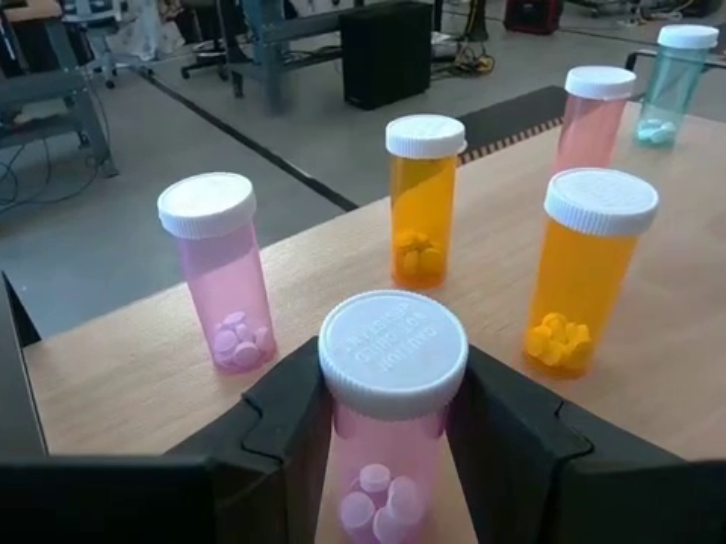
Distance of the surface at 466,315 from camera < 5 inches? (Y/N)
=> N
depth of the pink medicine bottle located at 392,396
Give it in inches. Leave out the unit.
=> 3.2
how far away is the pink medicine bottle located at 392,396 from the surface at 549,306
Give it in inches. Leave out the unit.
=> 3.2
